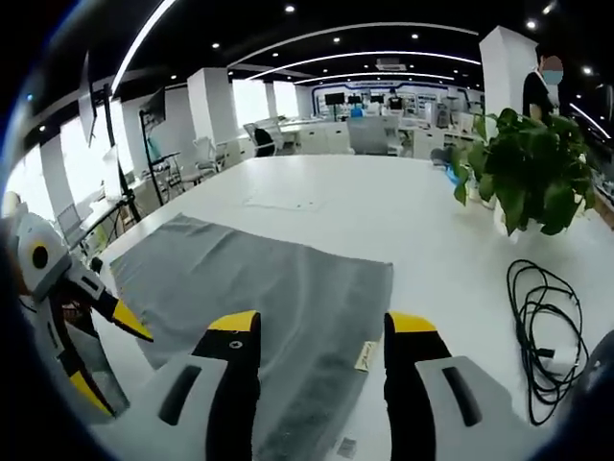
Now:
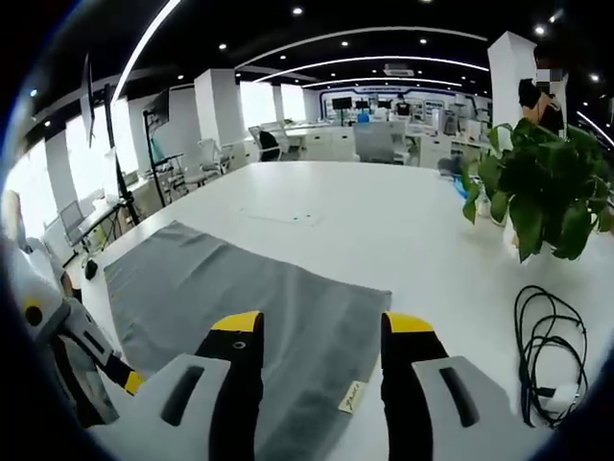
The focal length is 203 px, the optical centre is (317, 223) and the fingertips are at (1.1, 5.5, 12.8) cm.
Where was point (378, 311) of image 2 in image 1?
[382, 282]
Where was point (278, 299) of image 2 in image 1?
[290, 275]
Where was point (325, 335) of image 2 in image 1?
[336, 304]
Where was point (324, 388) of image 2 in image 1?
[340, 350]
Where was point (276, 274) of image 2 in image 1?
[286, 254]
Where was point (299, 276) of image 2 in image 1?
[308, 254]
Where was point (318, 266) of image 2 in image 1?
[323, 244]
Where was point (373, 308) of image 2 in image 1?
[378, 278]
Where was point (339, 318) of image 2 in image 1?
[348, 288]
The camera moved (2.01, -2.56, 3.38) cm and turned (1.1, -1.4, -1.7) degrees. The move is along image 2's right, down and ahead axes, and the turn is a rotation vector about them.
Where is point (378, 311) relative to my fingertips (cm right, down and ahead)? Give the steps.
Match in image 1: (382, 282)
Lens distortion: too large to triangulate
Depth ≈ 25.6 cm
Right of the camera ≈ 8.5 cm
Down from the camera ≈ 12.4 cm
From the fingertips = (right, down, depth) − fingertips = (8.5, 12.4, 25.6) − (1.1, 5.5, 12.8) = (7.4, 6.9, 12.8) cm
Between the fingers? no
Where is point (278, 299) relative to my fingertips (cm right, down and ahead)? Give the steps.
Match in image 1: (290, 275)
Lens distortion: too large to triangulate
Depth ≈ 29.2 cm
Right of the camera ≈ -6.0 cm
Down from the camera ≈ 11.6 cm
From the fingertips = (right, down, depth) − fingertips = (-6.0, 11.6, 29.2) − (1.1, 5.5, 12.8) = (-7.1, 6.1, 16.4) cm
Between the fingers? no
